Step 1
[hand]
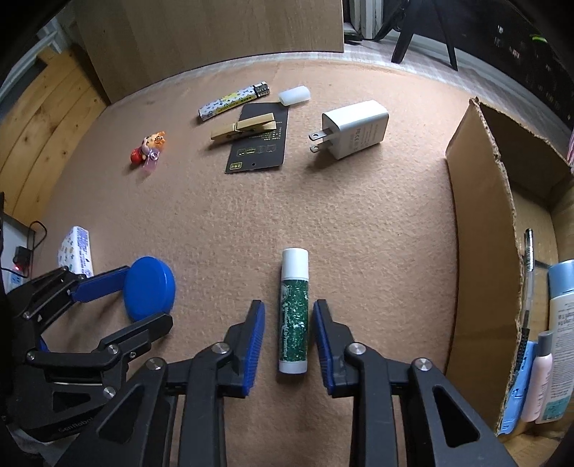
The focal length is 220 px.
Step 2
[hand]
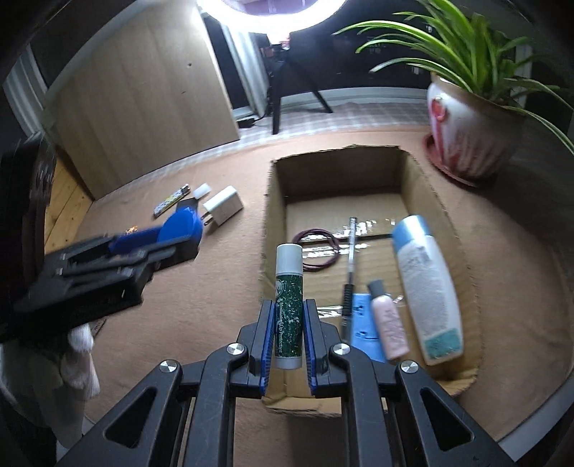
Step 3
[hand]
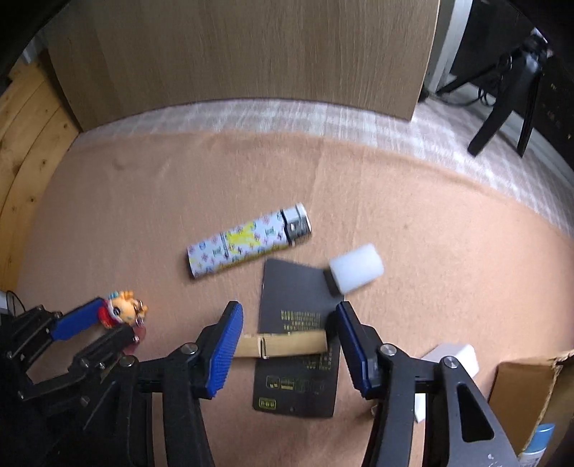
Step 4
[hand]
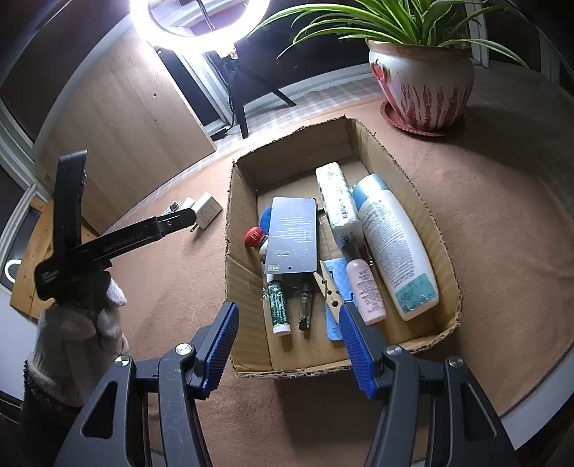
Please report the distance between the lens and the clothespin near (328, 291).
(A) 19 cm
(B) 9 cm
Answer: A
